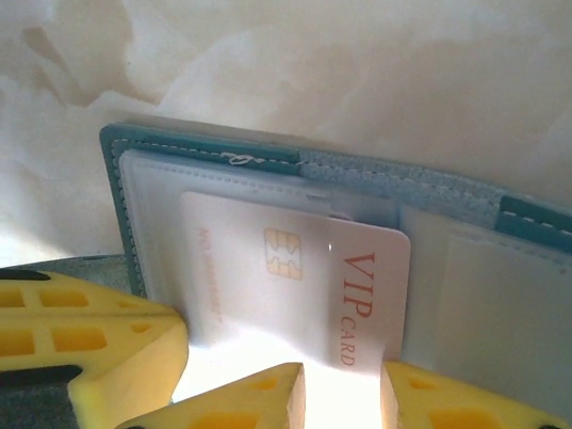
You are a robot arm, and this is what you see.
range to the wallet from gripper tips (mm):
45
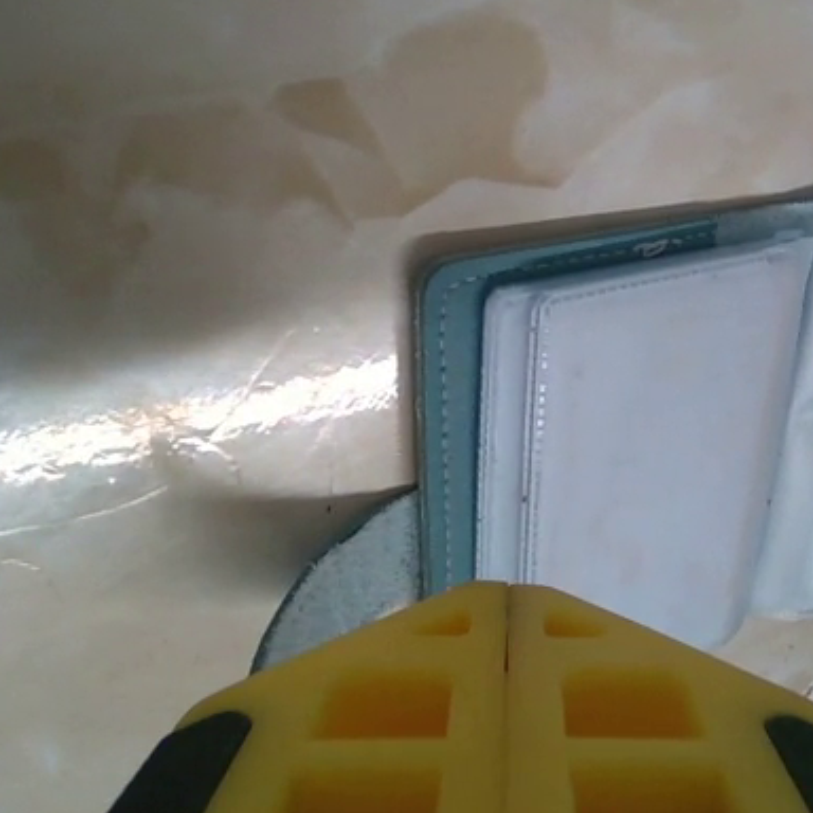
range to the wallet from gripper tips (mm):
94
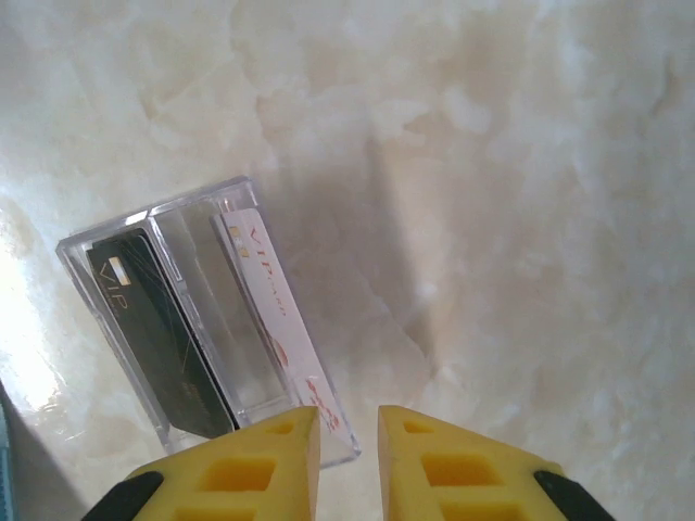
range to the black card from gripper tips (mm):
101
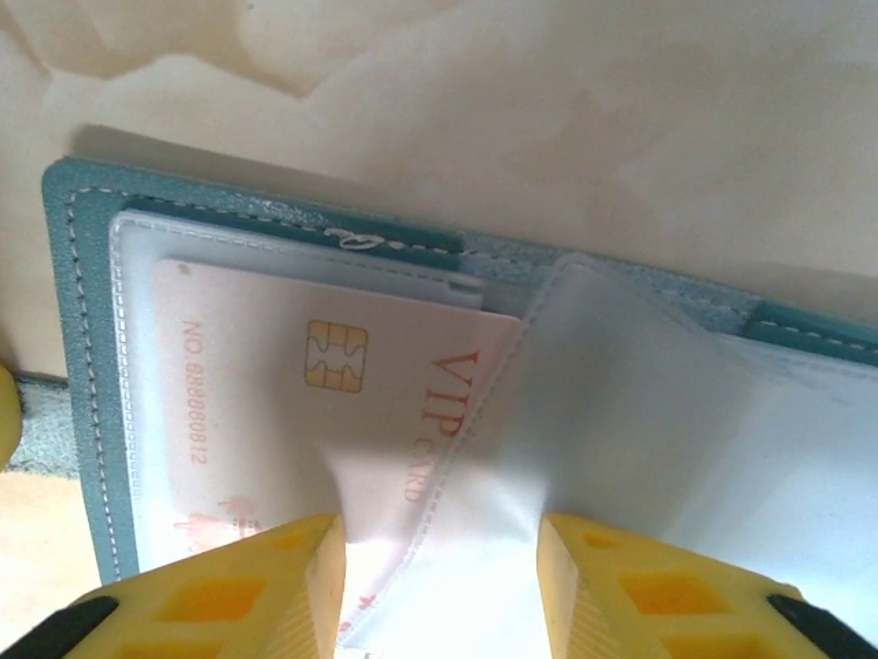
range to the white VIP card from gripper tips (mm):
34
